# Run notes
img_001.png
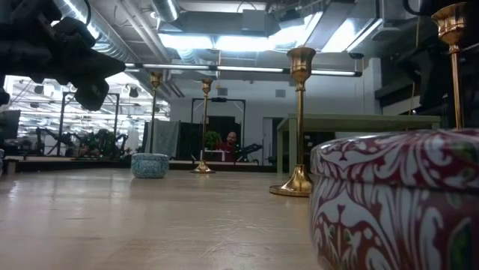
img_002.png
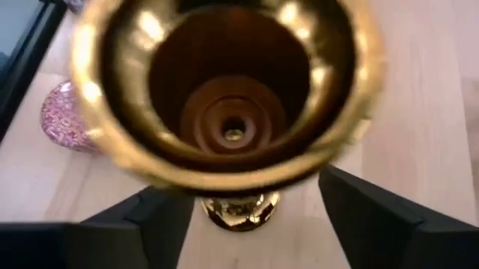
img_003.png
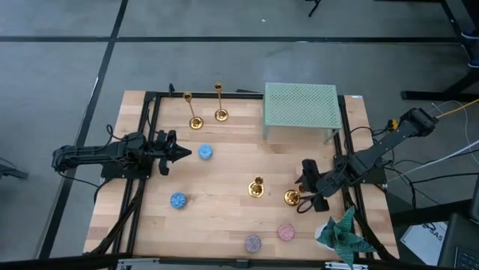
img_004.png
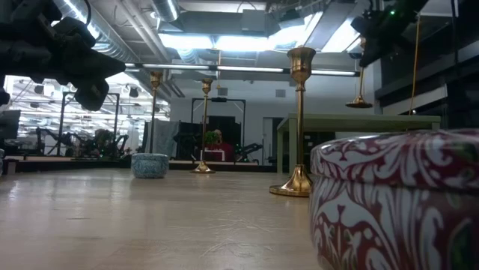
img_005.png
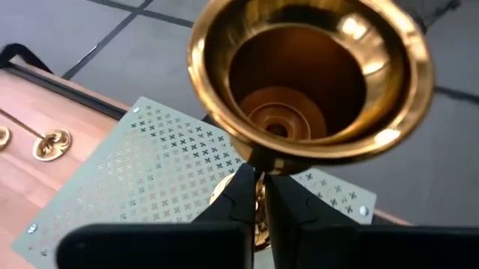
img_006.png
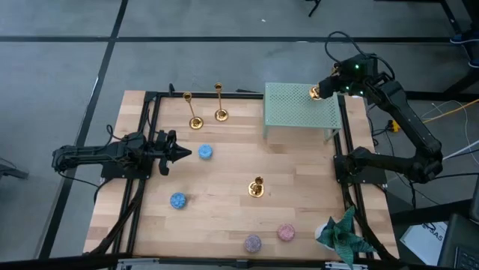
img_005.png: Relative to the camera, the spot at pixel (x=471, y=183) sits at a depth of 1197 mm.
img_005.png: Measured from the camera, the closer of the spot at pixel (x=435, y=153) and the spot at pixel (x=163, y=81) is the spot at pixel (x=435, y=153).
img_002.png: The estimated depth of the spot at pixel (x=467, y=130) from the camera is 220 mm.
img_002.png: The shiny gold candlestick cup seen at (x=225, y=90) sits 102 mm from the camera.
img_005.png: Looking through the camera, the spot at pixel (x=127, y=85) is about 1668 mm away.
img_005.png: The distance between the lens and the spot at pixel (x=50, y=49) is 1904 mm.
